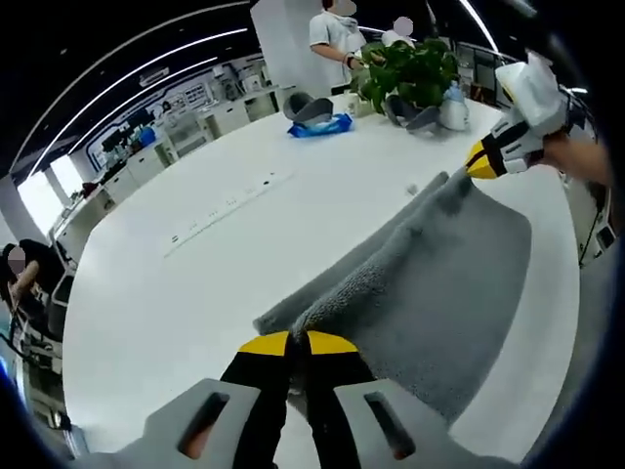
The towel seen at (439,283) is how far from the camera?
6.3 inches
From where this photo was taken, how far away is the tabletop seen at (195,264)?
10.5 inches
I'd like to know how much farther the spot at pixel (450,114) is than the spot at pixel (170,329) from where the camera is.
8.3 inches
